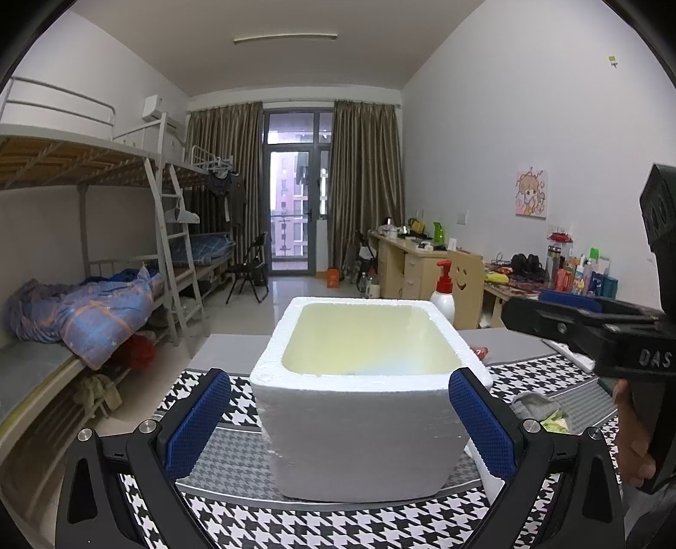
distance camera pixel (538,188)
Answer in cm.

Roughly 118.3 centimetres from the viewpoint.

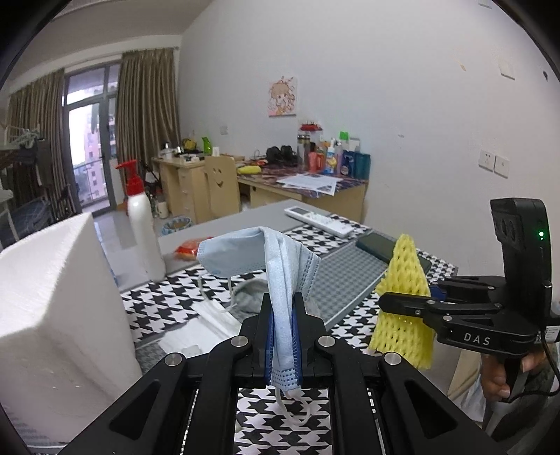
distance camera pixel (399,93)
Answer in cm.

Roughly 76.4 centimetres from the viewpoint.

